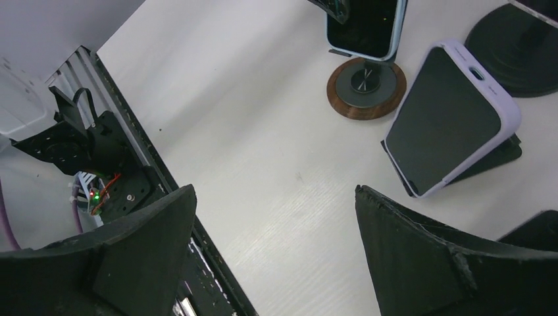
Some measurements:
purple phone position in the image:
<447, 118>
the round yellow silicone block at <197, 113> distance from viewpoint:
Not in this picture.
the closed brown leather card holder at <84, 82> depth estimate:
Can't see any closed brown leather card holder.
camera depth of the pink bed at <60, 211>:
Not in frame.
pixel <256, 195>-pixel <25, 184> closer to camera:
Pixel <256, 195>.
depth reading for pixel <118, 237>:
8.0 cm.
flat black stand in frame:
1.
